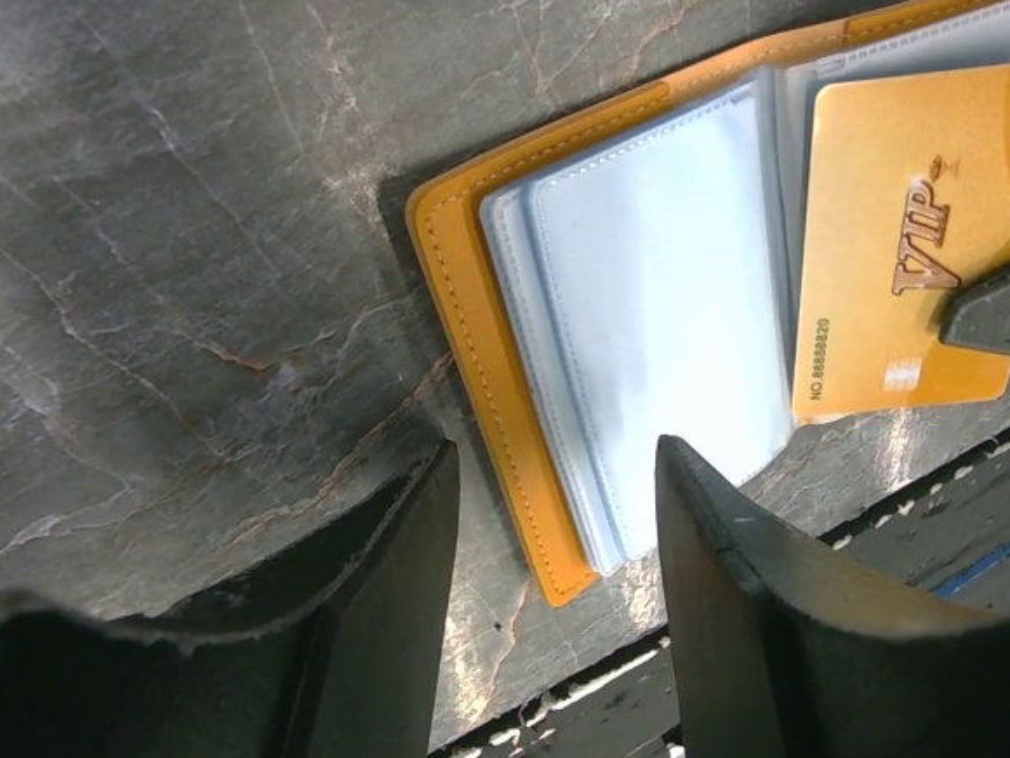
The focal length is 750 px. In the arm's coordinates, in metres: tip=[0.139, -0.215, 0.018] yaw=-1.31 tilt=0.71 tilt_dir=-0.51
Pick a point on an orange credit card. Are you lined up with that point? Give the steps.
Orange credit card: pixel (943, 146)
Spot straight below the gripper: (546, 450)
Offset right in the picture ≈ 0.082 m
Offset up in the picture ≈ 0.057 m
Picture right, in the arm's axes = (cos(yaw), sin(yaw)) = (cos(-1.31), sin(-1.31)) = (0.258, -0.966)
Picture up, in the arm's axes = (-sin(yaw), cos(yaw)) = (0.966, 0.258)
Move = offset right * picture right + offset up * picture up = 0.082 * (0.258, -0.966) + 0.057 * (0.966, 0.258) = (0.076, -0.065) m
New position = tip + move = (0.139, -0.215) + (0.076, -0.065) = (0.215, -0.280) m
Length of the move = sqrt(0.076^2 + (-0.065)^2) = 0.100 m
Lined up (within 0.02 m)? 0.100 >= 0.02, so no
